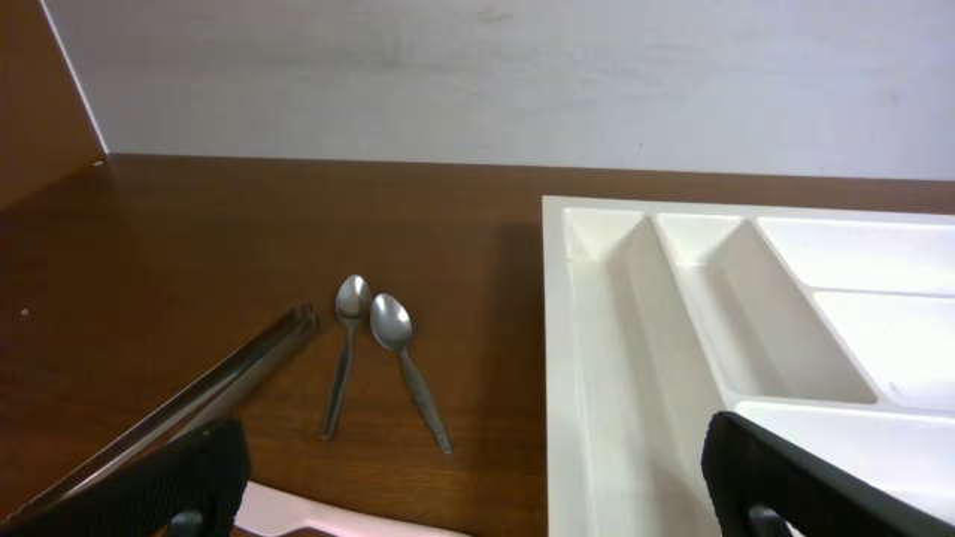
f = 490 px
The utensil located at 390,315 - right of the hand or not?
Answer:
no
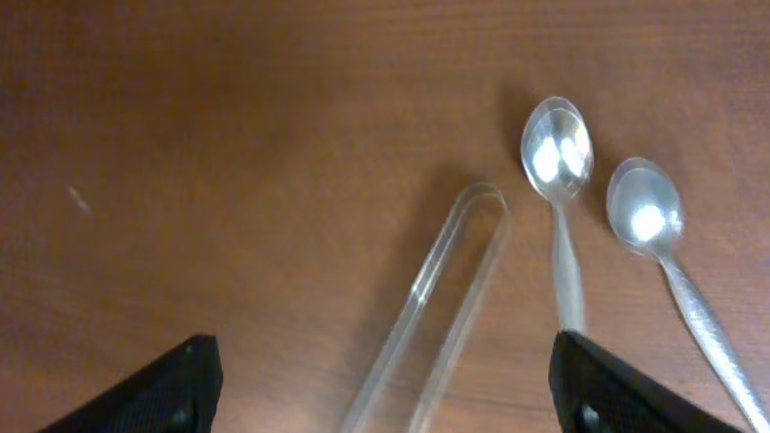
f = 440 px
The slim metal handle located at 702,322 - right of the hand or not?
Answer:
yes
